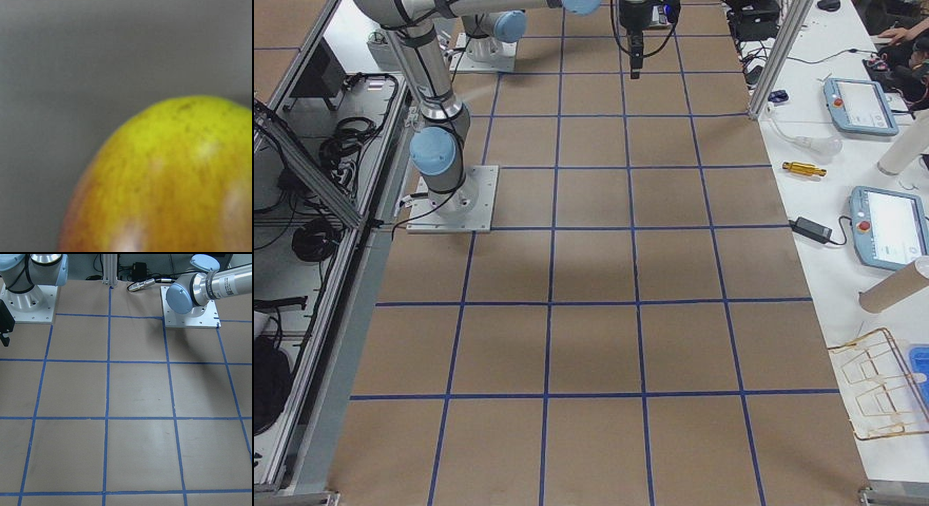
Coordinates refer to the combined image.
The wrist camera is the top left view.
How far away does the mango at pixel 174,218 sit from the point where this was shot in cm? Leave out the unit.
11

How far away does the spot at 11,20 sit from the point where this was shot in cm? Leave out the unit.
14

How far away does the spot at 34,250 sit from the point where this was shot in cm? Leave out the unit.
15

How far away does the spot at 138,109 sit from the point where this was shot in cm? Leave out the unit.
14

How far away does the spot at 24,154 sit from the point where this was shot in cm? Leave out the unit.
15

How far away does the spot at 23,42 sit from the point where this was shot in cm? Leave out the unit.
14

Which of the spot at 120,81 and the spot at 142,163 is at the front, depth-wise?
spot at 142,163

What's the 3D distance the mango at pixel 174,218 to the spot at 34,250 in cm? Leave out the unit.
7

